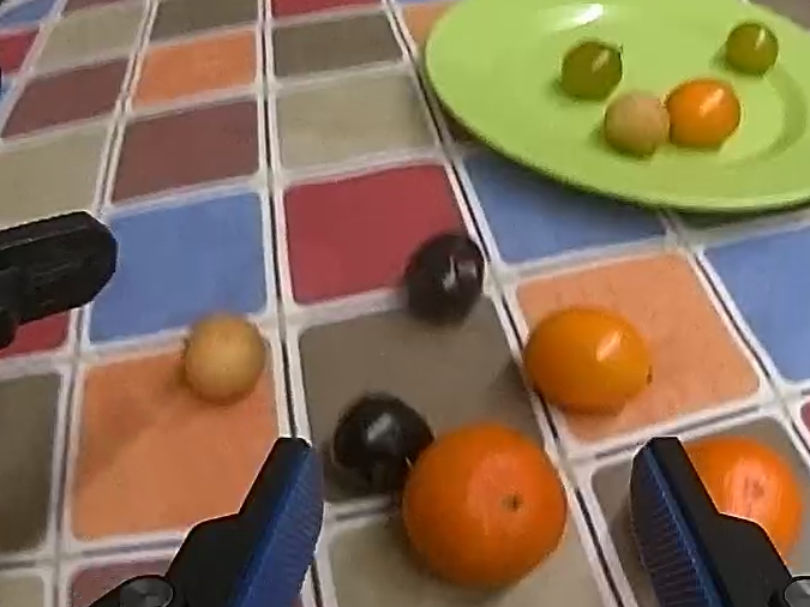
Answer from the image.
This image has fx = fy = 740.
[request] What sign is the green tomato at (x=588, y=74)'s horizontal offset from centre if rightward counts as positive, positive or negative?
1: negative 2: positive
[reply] 2
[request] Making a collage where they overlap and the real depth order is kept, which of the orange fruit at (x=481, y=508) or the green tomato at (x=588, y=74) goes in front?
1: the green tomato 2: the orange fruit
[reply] 2
